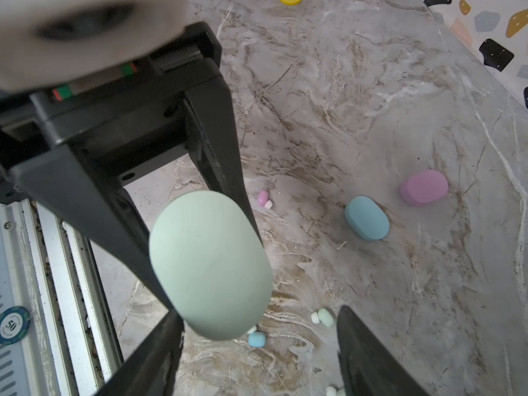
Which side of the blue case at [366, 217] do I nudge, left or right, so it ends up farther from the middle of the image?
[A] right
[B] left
B

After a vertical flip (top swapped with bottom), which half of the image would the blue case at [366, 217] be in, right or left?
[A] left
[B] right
B

